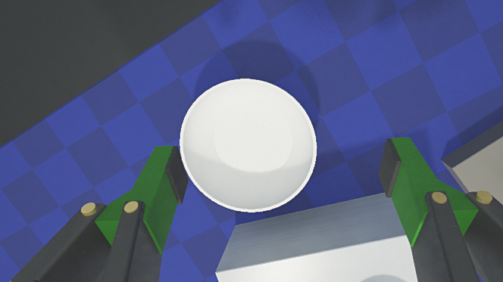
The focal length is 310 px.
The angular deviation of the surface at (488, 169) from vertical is 90 deg.
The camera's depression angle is 72 deg.
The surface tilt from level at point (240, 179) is 38 deg.
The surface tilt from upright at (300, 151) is 45 deg.
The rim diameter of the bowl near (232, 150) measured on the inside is 8.9 cm.
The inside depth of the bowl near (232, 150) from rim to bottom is 2.4 cm.
